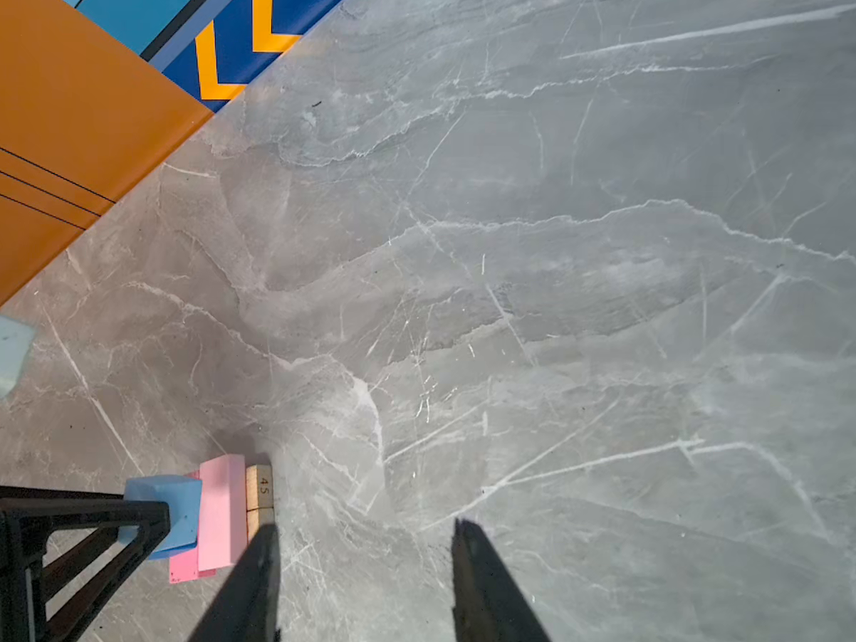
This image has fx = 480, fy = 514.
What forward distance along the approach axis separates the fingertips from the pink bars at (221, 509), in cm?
14.6 centimetres.
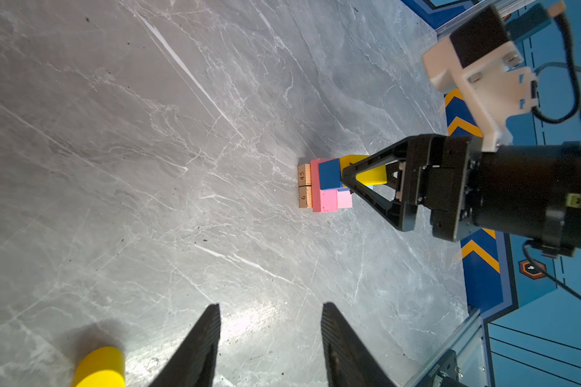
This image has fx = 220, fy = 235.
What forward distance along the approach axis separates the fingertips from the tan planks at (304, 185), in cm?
18.1 centimetres.
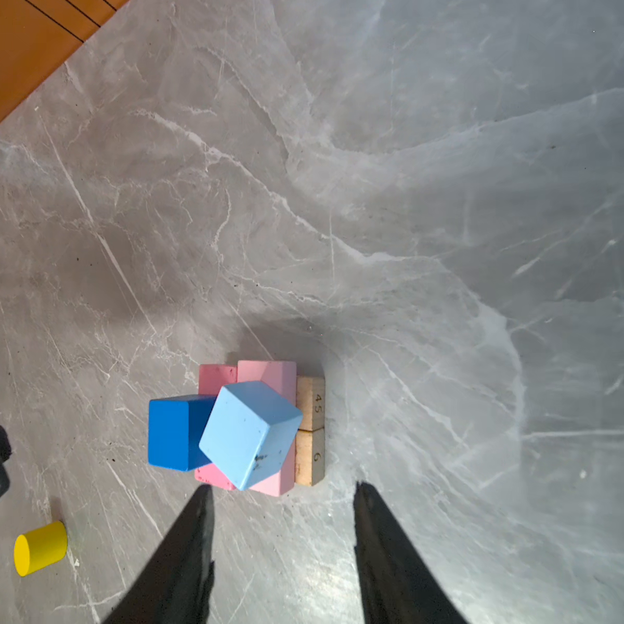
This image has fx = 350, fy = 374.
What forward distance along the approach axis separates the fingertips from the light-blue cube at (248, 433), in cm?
4.5 centimetres.
